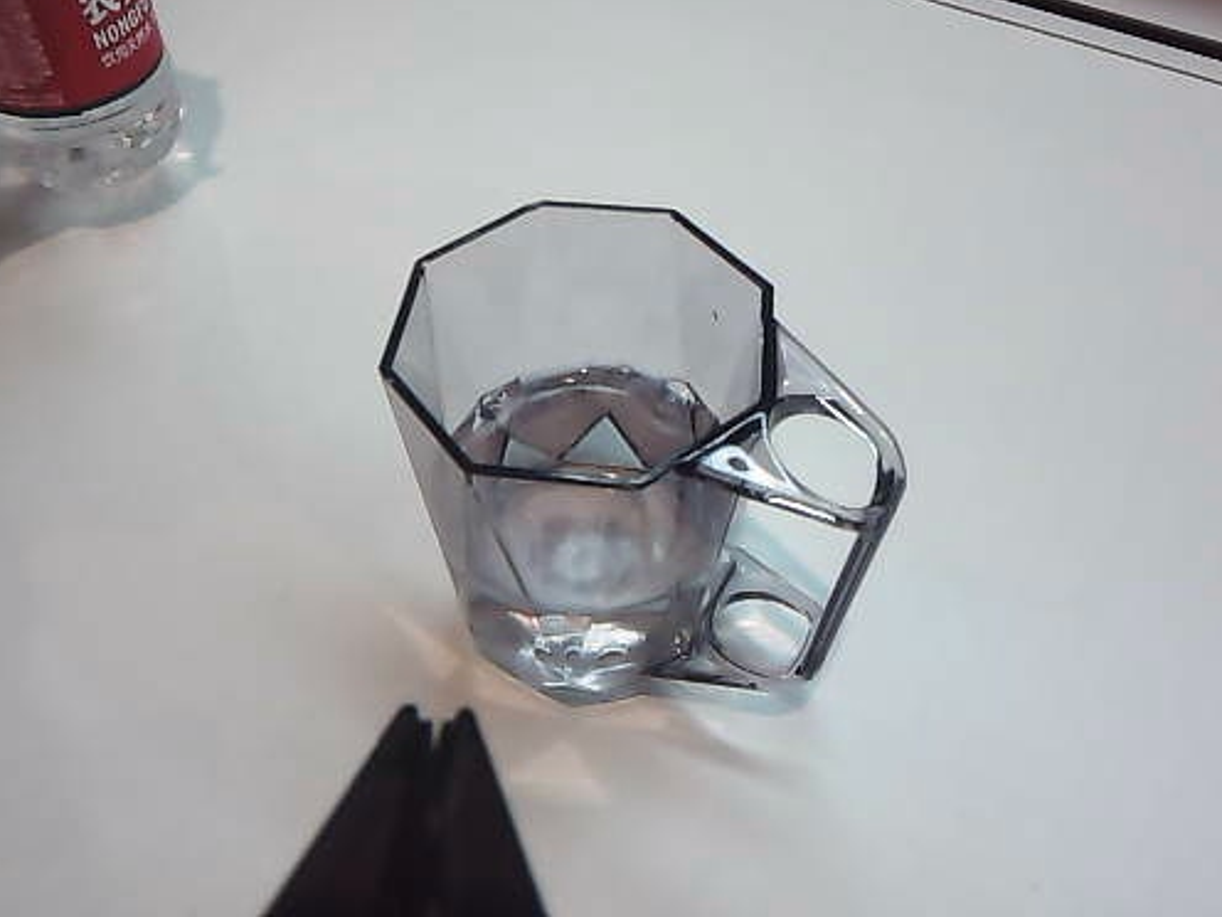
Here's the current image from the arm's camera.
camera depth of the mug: 280 millimeters
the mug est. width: 87 millimeters
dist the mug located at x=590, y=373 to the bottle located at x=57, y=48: 193 millimeters
